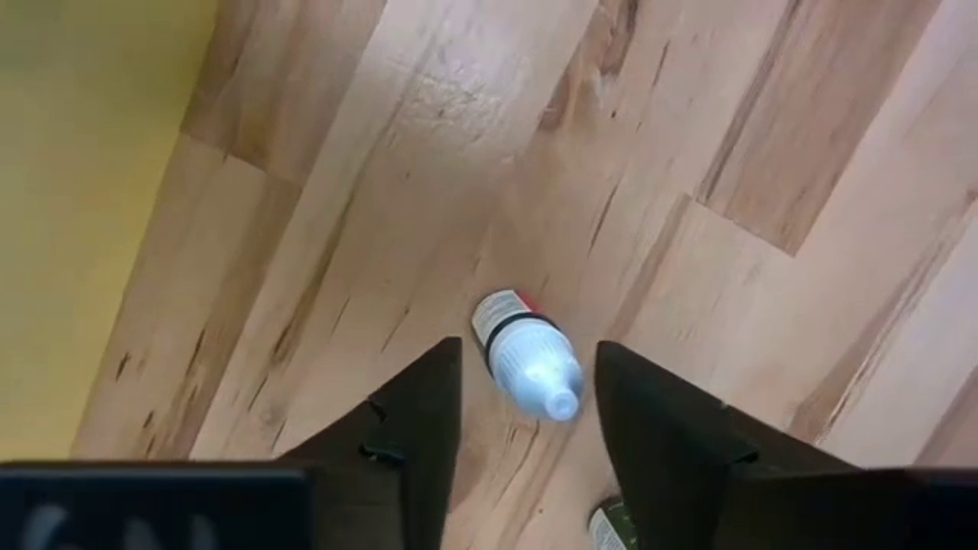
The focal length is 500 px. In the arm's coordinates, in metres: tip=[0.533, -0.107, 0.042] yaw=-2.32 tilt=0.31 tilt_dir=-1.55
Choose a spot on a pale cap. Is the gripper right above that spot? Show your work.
Pale cap: at (526, 367)
Going straight down, the gripper lands at: (538, 365)
Error right in the picture ≈ -0.006 m
Error up in the picture ≈ 0.004 m
Picture right, in the arm's axes = (cos(yaw), sin(yaw)) = (cos(-2.32), sin(-2.32)) = (-0.681, -0.732)
Picture up, in the arm's axes = (-sin(yaw), cos(yaw)) = (0.732, -0.681)
Move = error right × picture right + error up × picture up = -0.006 × (-0.681, -0.732) + 0.004 × (0.732, -0.681) = (0.007, 0.002) m
Target = tip + move = (0.533, -0.107) + (0.007, 0.002) = (0.540, -0.105) m
Distance to move = √(0.007² + 0.002²) = 0.007 m
Lined up (within 0.02 m)? 0.007 < 0.02, so yes
